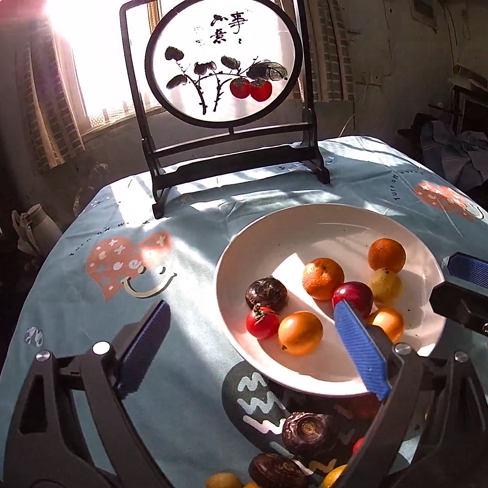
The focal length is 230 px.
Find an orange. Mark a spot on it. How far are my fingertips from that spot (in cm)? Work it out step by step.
Where the fingertips would meet: pixel (251, 298), depth ~ 13.1 cm
Orange: pixel (323, 275), depth ~ 21.5 cm
Forward = object depth - fingertip depth = 21.5 - 13.1 = 8.4 cm
Right of the fingertips ~ 7.0 cm
Down from the fingertips ~ 0.1 cm
Distance = sqrt(forward**2 + right**2 + down**2) = sqrt(8.4**2 + 7.0**2 + 0.1**2) = 10.9 cm
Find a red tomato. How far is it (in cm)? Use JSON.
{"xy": [262, 322], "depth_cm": 18.9}
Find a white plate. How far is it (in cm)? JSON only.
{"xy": [277, 244], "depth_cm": 29.9}
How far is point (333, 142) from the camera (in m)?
0.624
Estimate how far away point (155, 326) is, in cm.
9.3
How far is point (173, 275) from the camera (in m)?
0.290
